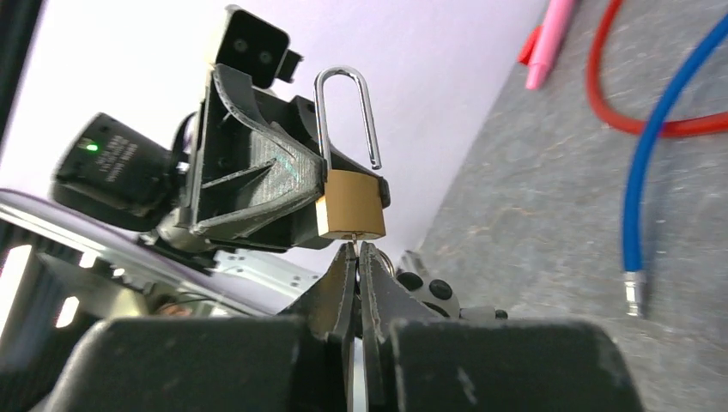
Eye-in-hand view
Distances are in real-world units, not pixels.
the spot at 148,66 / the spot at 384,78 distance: 50.2 cm
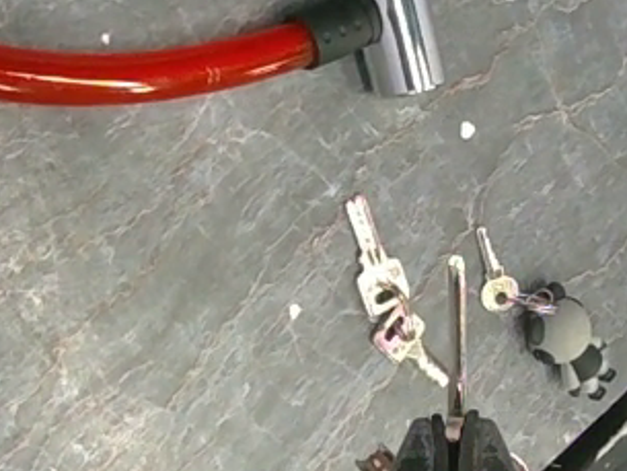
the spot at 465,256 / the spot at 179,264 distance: 11.6 cm
